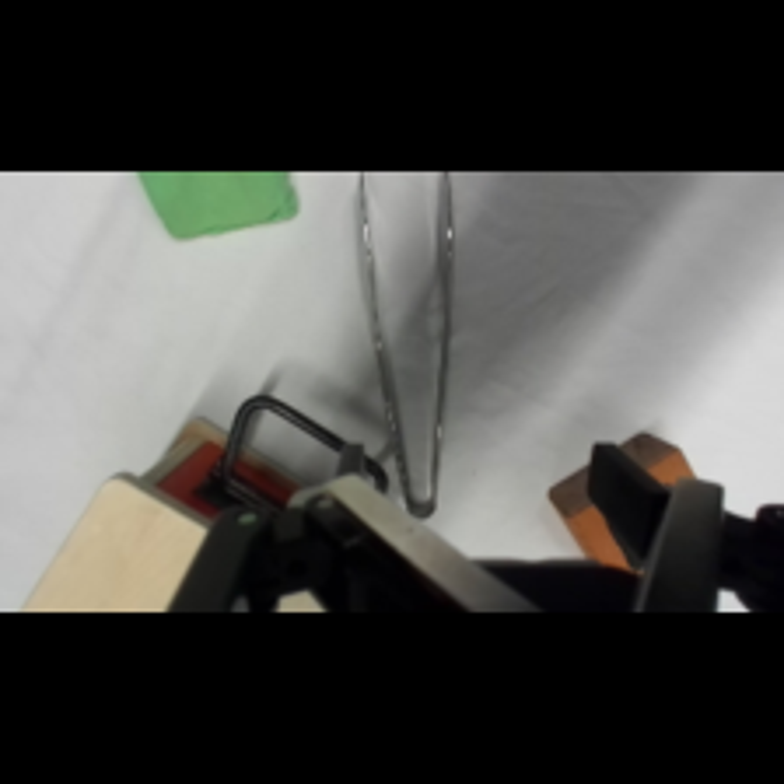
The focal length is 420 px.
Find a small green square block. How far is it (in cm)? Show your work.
Pixel: (218, 201)
Endpoints: (152, 206), (295, 206)
Size in the image = 295 − 152 = 143 px
Actual size ≈ 8.8 cm
Distance from the camera = focal length × actual size / size in the image = 420 × 8.8 / 143 = 25.8 cm
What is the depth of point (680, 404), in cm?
32.7
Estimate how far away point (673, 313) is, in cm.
31.2
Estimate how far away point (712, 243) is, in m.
0.303
